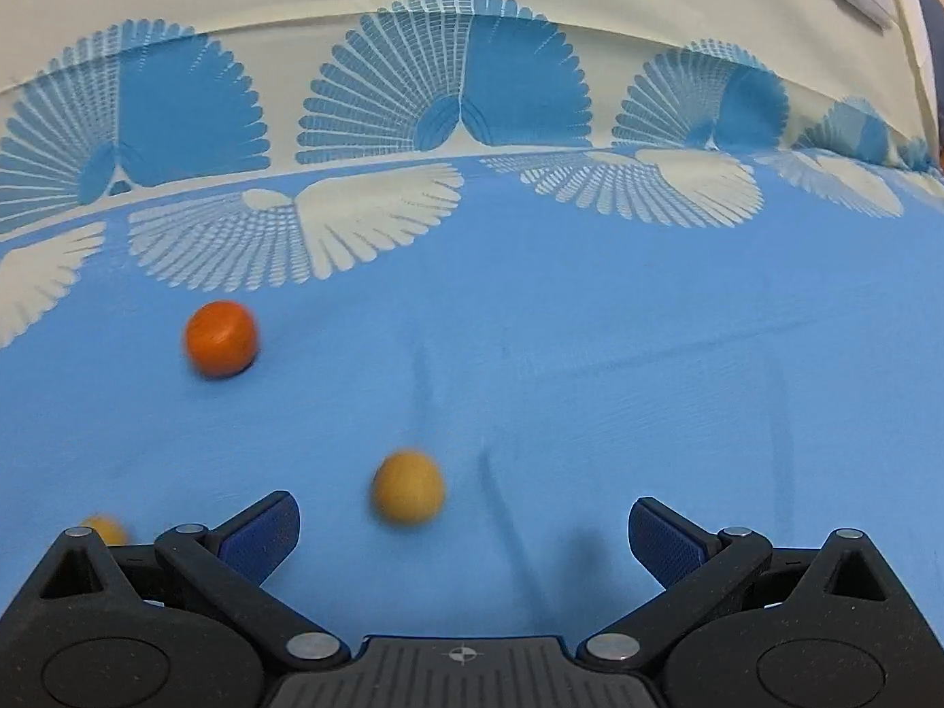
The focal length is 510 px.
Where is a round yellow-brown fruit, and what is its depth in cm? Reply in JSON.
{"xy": [409, 489], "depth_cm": 17.0}
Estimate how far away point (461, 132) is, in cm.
41.9
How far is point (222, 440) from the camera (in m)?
0.201
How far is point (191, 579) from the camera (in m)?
0.069
